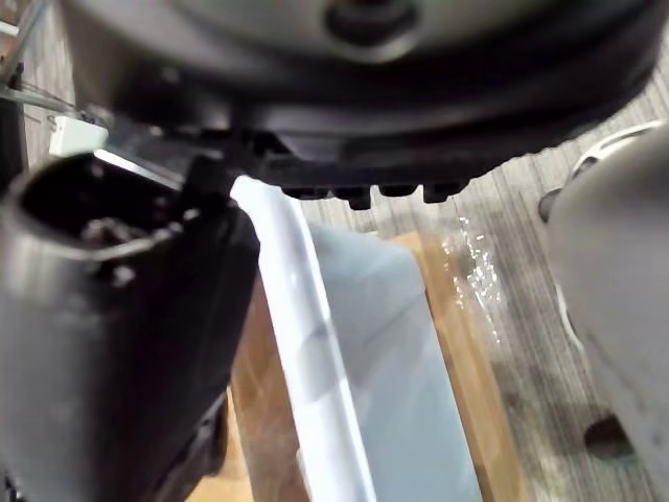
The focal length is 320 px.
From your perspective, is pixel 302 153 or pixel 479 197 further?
pixel 479 197

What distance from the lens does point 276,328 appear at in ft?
0.493

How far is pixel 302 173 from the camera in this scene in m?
0.067

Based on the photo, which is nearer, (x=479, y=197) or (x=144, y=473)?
(x=144, y=473)

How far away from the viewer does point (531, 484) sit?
0.562m

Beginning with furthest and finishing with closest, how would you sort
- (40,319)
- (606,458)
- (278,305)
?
(606,458) → (278,305) → (40,319)

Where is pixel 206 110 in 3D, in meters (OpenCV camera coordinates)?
(-0.020, -0.022, 0.047)

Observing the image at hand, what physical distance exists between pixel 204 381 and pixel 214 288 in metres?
0.021

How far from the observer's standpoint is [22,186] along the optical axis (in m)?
0.045

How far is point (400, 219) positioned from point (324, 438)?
53.1 cm

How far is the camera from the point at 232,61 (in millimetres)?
41

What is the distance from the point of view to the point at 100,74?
45 millimetres

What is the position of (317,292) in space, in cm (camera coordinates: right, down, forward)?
(-1.3, 1.8, 16.4)

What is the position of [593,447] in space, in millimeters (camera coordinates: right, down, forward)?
(402, 304, 505)

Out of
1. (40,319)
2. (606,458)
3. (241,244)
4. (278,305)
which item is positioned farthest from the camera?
(606,458)

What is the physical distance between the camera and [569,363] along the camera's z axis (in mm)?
518

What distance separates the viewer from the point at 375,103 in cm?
4.5

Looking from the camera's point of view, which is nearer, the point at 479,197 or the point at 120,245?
the point at 120,245

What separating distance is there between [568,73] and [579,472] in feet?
2.349

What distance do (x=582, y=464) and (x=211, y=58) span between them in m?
0.735

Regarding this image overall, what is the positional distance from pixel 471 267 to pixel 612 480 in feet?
1.326

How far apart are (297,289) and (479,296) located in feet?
1.653

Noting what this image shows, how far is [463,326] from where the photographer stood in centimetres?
54.0
